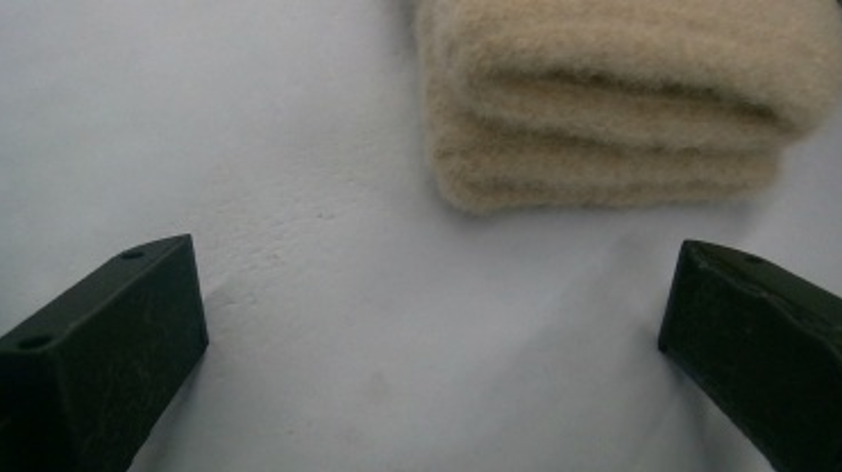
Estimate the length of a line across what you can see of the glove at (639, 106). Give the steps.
Actual size: about 7.3 cm
Endpoints: (425, 106), (834, 106)
Size in the image = 834 - 425 = 409 px
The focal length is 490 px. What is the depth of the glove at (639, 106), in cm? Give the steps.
Depth = focal length * actual size / size in the image = 490 * 7.3 / 409 = 8.7 cm
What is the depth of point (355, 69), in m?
0.128
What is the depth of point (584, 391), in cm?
9.5
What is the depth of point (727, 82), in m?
0.082
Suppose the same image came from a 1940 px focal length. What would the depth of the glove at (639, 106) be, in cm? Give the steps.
Depth = focal length * actual size / size in the image = 1940 * 7.3 / 409 = 34.6 cm
